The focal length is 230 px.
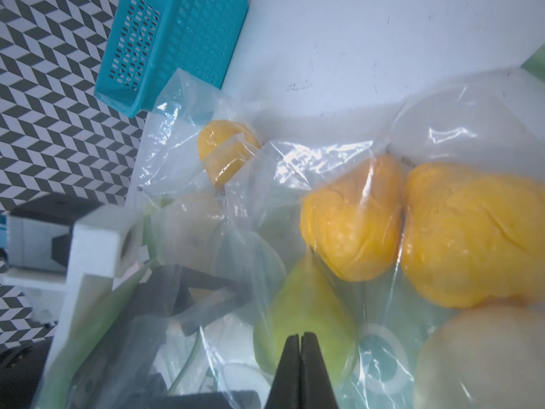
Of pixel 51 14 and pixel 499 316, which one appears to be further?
pixel 51 14

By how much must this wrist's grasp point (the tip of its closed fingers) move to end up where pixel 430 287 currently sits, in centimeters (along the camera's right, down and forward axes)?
(7.0, -1.4, 1.8)

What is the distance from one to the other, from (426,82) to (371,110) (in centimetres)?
4.2

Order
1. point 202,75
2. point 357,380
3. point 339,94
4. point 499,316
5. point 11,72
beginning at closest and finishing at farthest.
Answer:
point 499,316 → point 357,380 → point 339,94 → point 202,75 → point 11,72

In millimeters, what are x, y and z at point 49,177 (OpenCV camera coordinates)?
(-473, -52, 505)

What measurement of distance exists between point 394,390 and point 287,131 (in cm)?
22.7

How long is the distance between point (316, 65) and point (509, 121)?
0.174 metres

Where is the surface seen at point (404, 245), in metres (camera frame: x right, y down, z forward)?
(0.074, 0.021, 0.124)

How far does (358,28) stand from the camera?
222 millimetres

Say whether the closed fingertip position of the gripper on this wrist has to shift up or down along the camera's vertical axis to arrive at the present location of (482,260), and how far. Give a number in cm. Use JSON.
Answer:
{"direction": "up", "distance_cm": 3.0}

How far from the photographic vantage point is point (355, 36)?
223mm

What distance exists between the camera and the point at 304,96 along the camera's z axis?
249 millimetres

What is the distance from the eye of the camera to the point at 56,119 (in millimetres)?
495

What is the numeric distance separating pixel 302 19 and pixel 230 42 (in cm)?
11.8

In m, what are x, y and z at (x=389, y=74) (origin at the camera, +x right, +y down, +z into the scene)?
(0.099, -0.102, 0.192)

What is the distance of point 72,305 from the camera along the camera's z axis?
11.3 centimetres

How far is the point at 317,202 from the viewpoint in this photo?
0.149 m

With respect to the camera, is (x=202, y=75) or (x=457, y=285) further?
(x=202, y=75)

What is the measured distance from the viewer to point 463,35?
0.162 meters

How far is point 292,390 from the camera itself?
0.065m

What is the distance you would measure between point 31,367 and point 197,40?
33.2cm

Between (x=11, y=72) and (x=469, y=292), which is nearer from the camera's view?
(x=469, y=292)

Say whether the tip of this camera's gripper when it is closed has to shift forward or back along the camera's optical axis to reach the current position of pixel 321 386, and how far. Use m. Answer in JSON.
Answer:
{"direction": "back", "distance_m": 0.028}

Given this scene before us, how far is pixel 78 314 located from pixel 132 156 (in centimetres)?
57.4

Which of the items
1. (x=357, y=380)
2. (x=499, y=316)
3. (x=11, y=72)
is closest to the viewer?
(x=499, y=316)

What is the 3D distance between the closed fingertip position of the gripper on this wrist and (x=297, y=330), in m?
0.038

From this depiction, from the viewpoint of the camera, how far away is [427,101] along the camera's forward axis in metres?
0.169
